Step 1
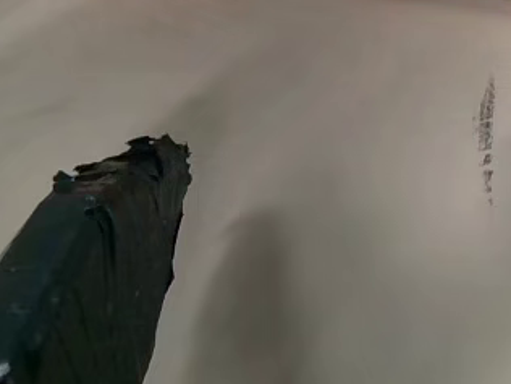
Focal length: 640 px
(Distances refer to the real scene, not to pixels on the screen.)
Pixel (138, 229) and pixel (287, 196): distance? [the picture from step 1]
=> 42 millimetres.
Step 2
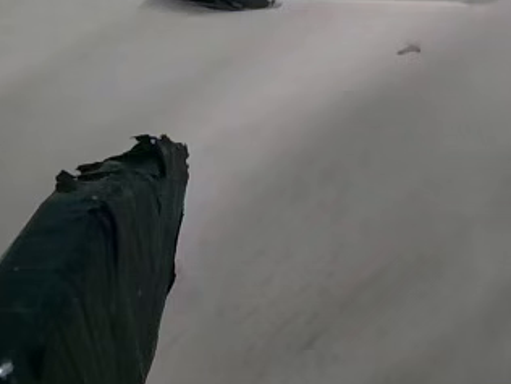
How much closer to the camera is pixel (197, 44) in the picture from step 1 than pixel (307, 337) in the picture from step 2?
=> 33 millimetres.
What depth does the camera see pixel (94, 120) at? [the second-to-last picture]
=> 128 millimetres.
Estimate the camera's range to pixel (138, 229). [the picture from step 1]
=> 85 millimetres.
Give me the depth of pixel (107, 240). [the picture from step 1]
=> 76 millimetres.
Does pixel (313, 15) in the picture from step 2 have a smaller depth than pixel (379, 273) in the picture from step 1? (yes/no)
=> No.
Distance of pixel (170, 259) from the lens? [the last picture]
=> 99 millimetres.
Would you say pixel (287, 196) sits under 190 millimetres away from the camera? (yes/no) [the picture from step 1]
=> Yes.
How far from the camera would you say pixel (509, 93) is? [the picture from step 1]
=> 129 millimetres.
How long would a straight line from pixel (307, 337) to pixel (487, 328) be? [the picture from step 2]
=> 45 millimetres.
